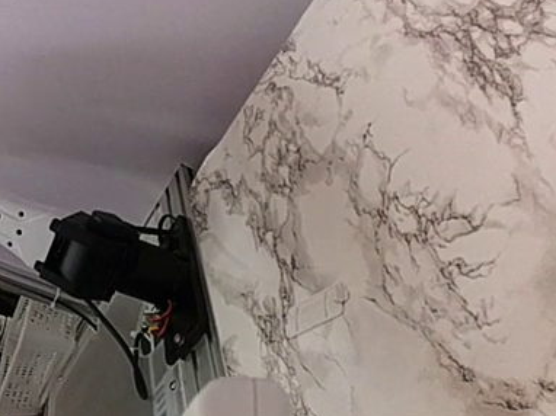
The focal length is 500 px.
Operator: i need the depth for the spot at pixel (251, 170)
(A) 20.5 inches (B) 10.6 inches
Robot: (A) 20.5 inches
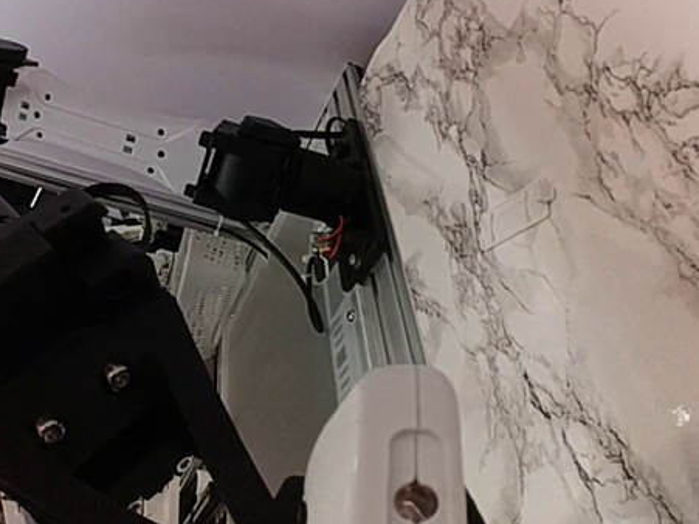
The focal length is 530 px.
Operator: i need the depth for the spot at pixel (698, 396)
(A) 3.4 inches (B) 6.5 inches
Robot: (B) 6.5 inches
